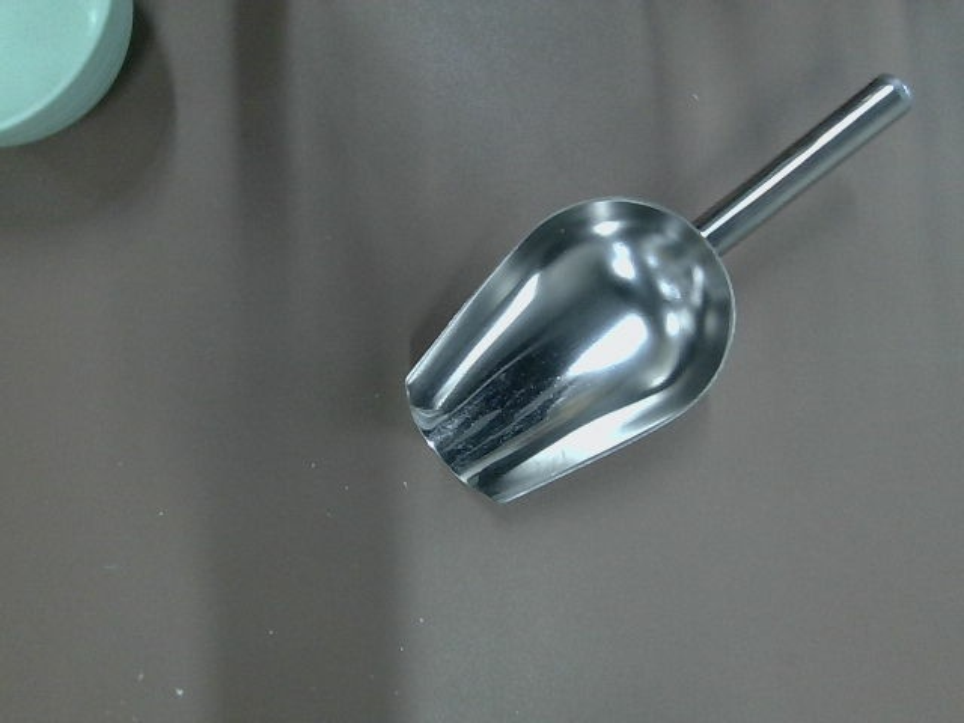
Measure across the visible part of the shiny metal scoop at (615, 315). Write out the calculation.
Real size ≈ 20.1 cm
Opposite edges: (452, 470), (803, 137)
Size in pixels = √((803 − 452)² + (470 − 137)²) = 484 px
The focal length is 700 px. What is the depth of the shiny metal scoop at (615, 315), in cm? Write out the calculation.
Distance from the camera = focal length × real size / size in pixels = 700 × 20.1 / 484 = 29.1 cm
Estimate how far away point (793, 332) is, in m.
0.322
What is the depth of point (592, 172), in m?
0.324
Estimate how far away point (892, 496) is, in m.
0.320
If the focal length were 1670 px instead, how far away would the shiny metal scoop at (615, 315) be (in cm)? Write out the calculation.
Distance from the camera = focal length × real size / size in pixels = 1670 × 20.1 / 484 = 69.4 cm
